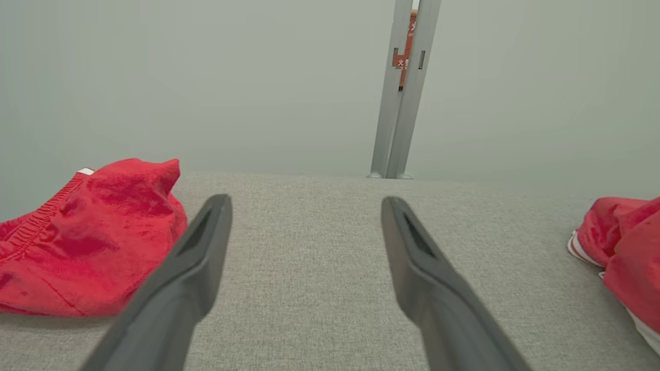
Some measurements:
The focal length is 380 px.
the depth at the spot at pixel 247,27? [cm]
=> 66.8
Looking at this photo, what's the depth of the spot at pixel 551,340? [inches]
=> 10.8
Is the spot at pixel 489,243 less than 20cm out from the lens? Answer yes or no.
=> no
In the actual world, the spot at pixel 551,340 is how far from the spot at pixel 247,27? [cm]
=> 63.8
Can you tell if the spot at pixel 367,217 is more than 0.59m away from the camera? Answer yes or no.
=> no
